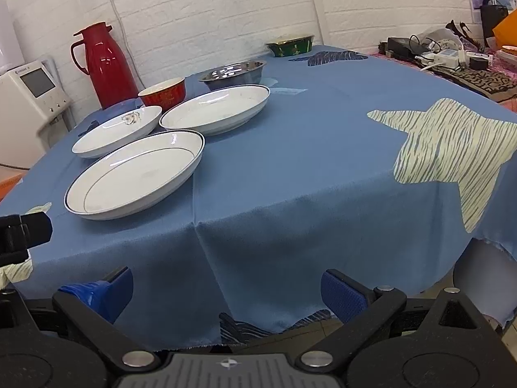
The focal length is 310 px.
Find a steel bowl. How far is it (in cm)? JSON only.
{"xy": [245, 73], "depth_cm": 55.0}
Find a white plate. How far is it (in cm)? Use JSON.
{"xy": [147, 169], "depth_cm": 37.5}
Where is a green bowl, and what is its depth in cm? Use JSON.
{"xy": [288, 45], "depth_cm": 85.0}
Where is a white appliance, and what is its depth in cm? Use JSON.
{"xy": [11, 121], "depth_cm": 78.4}
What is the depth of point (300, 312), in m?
0.300
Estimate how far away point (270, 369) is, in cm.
5.3
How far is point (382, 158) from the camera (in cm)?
27.1
